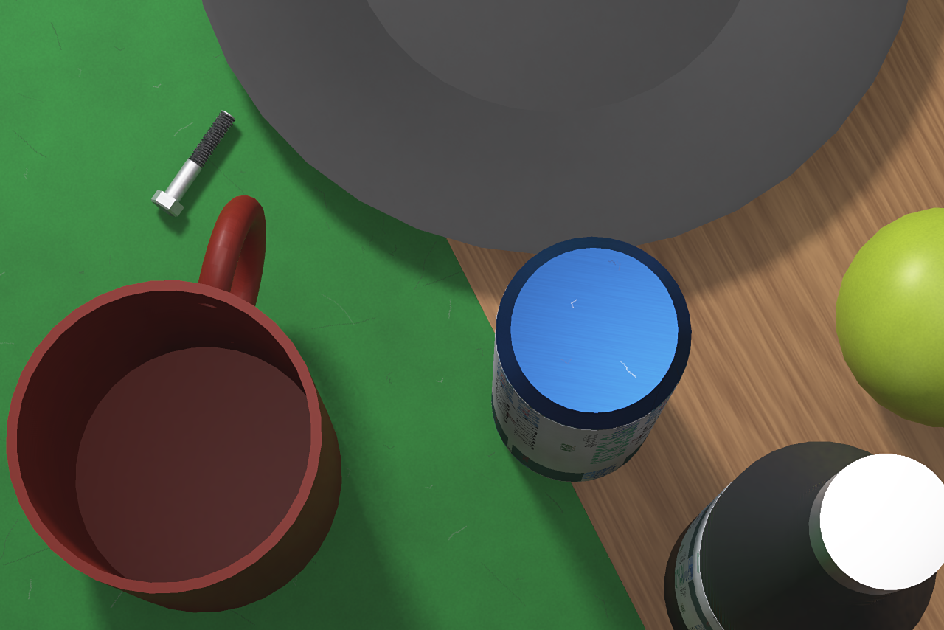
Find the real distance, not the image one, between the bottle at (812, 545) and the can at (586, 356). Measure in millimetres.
110mm
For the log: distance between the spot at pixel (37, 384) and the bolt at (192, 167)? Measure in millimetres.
122mm
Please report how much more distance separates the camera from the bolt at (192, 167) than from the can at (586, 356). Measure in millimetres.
141mm
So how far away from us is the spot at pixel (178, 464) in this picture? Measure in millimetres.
722mm
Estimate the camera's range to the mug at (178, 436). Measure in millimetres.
724mm
